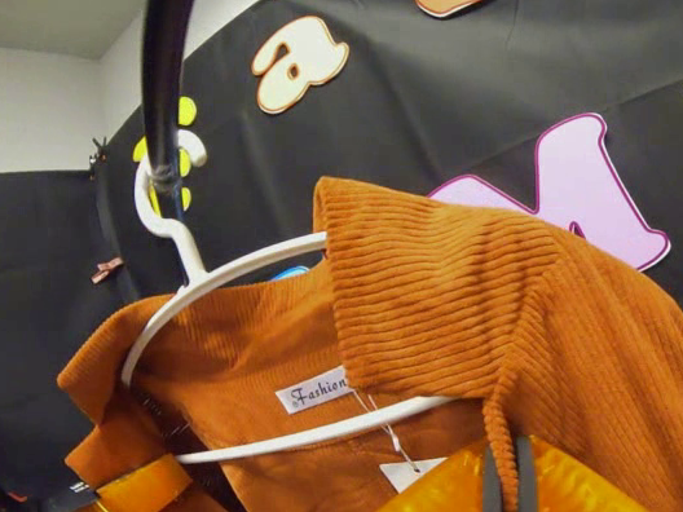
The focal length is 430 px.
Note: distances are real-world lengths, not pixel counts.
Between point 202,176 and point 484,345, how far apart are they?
3.022ft

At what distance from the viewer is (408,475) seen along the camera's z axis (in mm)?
169

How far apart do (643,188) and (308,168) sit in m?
0.597

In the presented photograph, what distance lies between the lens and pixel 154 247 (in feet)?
3.445

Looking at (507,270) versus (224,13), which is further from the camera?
(224,13)

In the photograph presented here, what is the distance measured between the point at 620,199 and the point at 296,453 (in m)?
0.582

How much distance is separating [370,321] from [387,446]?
0.083 meters

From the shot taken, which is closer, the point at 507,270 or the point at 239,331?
the point at 507,270

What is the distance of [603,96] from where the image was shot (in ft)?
1.699

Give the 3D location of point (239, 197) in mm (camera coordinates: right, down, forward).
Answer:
(-227, -136, 874)

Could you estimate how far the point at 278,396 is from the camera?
0.681ft

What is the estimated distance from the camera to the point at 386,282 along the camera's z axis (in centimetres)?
14.6

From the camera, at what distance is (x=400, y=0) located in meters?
0.696

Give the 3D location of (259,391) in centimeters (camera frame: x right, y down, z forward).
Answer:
(-5.0, 8.0, 21.4)

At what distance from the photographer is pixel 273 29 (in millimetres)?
845

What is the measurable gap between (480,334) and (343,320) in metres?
0.049

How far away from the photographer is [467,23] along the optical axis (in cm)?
63.0

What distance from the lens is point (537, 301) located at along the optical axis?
5.10 inches

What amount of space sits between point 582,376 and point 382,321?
0.073 m

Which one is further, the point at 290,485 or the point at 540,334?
the point at 290,485

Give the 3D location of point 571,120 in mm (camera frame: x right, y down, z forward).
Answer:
(342, -247, 543)

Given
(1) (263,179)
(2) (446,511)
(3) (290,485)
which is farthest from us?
(1) (263,179)

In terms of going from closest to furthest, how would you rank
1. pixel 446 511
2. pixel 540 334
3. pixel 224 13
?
1. pixel 446 511
2. pixel 540 334
3. pixel 224 13
